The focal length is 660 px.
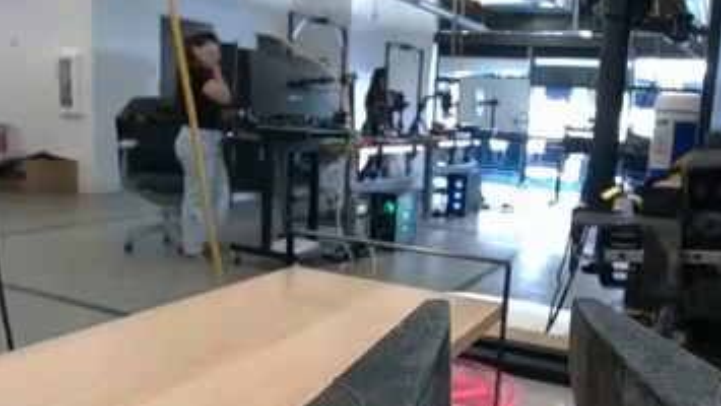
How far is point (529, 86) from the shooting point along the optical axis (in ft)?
15.468

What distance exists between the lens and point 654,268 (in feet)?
1.652

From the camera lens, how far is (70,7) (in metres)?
5.923

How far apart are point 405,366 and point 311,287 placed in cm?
44.8

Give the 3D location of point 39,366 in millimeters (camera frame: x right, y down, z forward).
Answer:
(-165, 86, 365)

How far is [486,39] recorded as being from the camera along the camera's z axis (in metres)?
4.859

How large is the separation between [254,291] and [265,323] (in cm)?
7.2

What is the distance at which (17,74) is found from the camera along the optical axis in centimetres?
610.1

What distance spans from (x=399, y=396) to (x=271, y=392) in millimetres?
284

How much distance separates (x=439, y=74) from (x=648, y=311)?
457.2cm

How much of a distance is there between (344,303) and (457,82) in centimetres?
457.1

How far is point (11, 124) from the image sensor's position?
617.8 centimetres

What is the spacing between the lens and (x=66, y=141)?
605.9cm

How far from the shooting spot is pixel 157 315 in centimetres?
45.2

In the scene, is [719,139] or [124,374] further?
[719,139]

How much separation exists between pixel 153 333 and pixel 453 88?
466.4 centimetres

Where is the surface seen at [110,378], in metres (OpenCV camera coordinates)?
(-0.126, 0.090, 0.353)

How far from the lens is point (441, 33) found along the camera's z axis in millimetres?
4972

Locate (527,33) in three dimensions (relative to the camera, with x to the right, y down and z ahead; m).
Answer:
(1.228, -1.247, 4.749)
